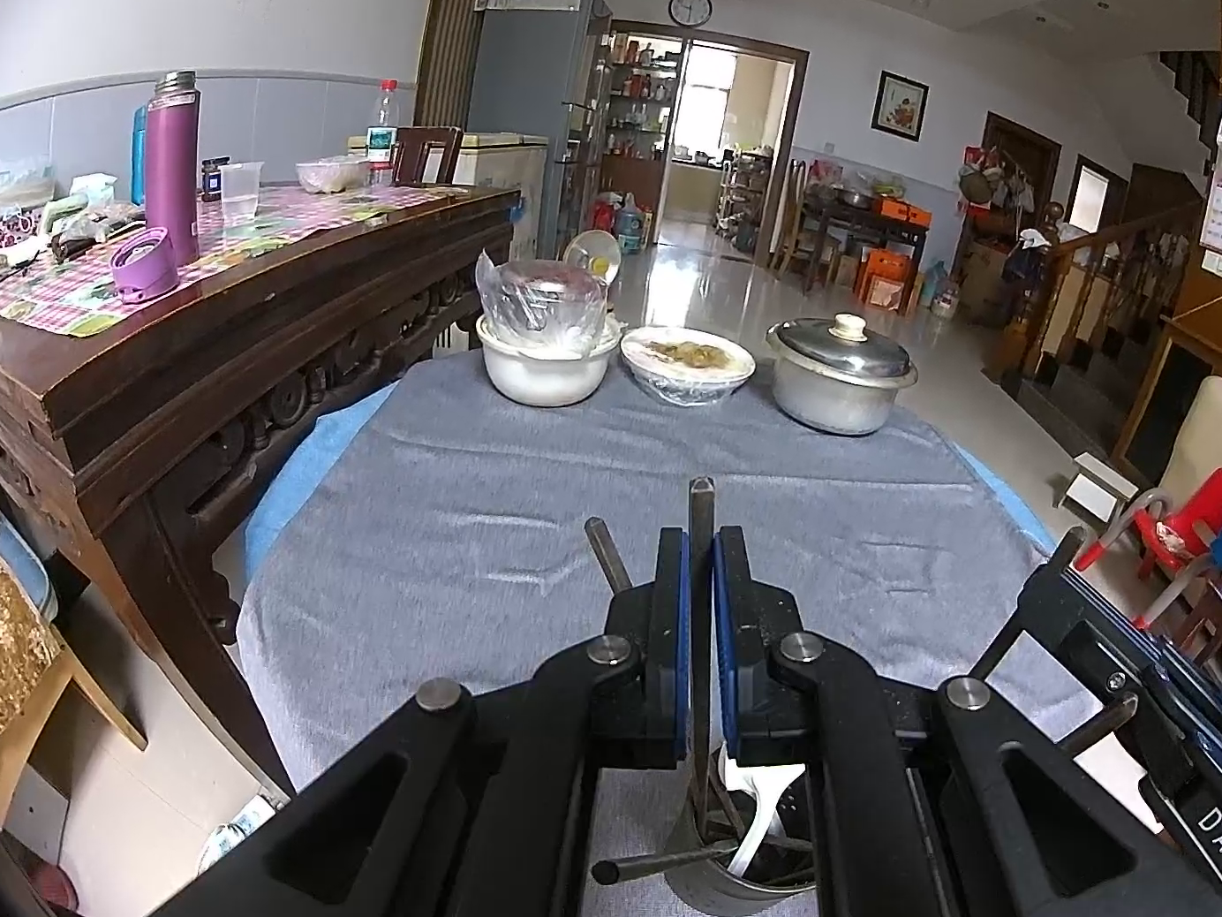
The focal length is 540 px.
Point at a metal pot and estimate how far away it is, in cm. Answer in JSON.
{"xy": [841, 376], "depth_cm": 66.3}
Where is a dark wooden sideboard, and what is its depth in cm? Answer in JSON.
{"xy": [262, 365], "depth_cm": 38.6}
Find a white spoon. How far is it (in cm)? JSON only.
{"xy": [763, 784], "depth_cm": 19.6}
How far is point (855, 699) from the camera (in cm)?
6.6
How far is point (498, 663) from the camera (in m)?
0.323
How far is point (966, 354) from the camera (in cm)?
348.8
